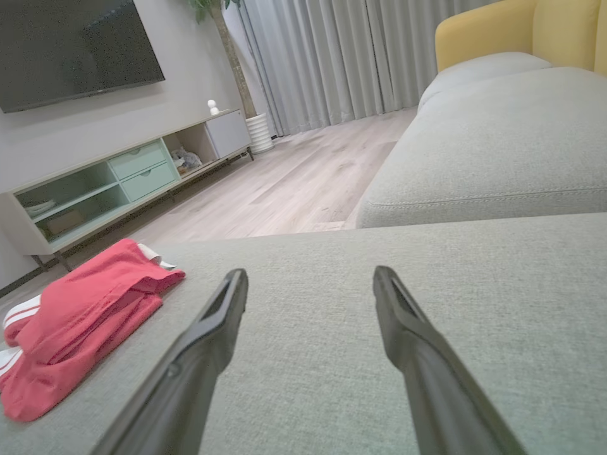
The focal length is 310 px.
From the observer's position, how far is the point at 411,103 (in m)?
3.282

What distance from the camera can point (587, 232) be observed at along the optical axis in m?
0.248

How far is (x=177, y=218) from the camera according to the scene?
205.8cm

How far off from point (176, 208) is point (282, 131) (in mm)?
2097

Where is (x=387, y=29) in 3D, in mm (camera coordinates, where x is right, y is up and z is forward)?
(806, 1888, 3089)

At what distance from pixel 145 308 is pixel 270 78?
153.73 inches

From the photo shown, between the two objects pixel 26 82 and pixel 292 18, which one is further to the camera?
pixel 292 18

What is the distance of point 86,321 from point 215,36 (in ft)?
11.804

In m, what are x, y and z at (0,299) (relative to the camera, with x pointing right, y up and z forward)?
(-1.683, -0.399, 1.662)

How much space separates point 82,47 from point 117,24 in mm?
363

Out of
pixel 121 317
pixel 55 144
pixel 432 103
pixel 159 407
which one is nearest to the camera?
pixel 159 407

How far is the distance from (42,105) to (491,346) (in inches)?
97.66

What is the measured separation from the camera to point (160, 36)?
2.673 metres

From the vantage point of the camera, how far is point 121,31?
228.9cm

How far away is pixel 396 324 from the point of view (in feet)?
0.267

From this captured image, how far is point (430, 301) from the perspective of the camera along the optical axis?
216mm

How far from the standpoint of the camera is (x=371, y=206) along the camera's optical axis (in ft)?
1.799

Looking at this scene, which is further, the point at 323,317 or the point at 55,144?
the point at 55,144

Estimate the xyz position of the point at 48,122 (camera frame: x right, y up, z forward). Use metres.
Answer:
(-1.559, 0.644, 1.926)

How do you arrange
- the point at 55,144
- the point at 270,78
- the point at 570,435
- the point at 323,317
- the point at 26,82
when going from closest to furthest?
the point at 570,435, the point at 323,317, the point at 26,82, the point at 55,144, the point at 270,78

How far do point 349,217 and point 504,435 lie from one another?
4.184 ft

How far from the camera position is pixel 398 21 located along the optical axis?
3.024 metres

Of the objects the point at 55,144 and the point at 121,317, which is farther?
the point at 55,144
